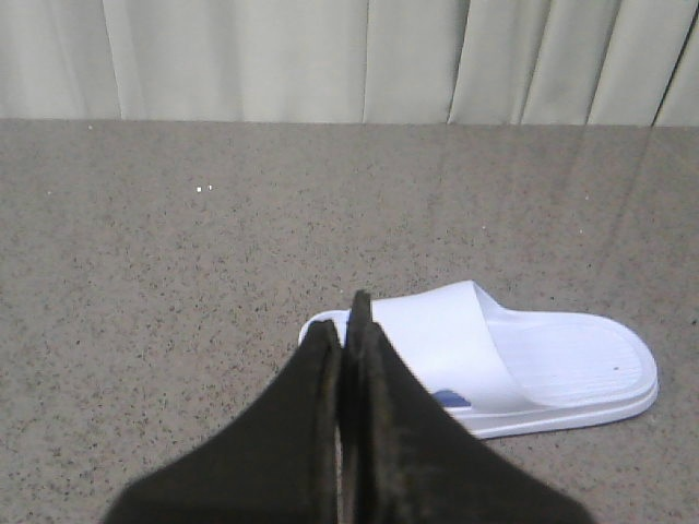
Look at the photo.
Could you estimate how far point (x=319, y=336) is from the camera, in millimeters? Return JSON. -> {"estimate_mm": 114}
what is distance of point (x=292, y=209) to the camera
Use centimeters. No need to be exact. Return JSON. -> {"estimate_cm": 55}
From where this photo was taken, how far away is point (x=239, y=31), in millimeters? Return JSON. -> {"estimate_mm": 662}
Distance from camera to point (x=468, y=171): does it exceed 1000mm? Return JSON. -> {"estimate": false}
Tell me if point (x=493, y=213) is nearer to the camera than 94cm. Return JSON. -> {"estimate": true}
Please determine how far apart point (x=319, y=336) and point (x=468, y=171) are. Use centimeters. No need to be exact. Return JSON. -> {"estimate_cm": 55}
